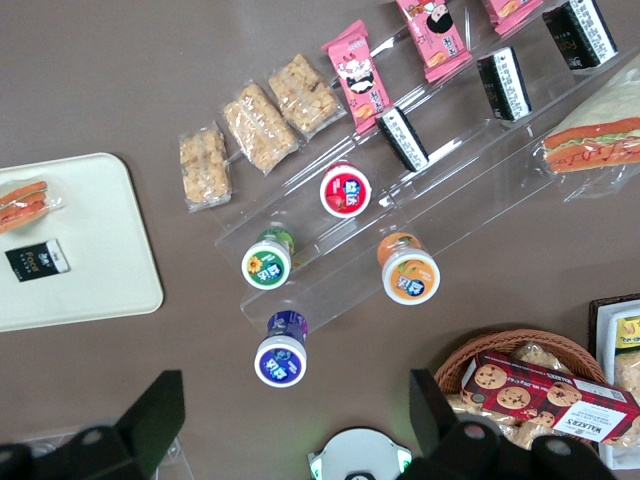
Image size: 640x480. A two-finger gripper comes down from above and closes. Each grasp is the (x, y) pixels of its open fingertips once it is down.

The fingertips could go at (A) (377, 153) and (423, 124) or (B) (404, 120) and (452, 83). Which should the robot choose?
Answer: A

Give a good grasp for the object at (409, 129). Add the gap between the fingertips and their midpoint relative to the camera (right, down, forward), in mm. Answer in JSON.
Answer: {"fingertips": [[382, 152], [419, 125]], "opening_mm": 51, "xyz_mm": [89, -119, 451]}

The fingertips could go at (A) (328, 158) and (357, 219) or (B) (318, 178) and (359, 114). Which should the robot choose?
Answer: A

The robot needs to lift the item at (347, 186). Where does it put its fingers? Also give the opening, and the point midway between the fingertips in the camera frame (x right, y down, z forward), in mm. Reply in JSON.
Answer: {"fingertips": [[312, 193], [378, 183]], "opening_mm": 76, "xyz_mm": [24, -59, 444]}

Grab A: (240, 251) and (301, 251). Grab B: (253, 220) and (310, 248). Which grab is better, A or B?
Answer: A

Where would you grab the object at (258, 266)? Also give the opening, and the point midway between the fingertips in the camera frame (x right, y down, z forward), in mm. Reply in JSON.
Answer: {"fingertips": [[242, 245], [298, 272]], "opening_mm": 76, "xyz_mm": [-66, 22, 470]}

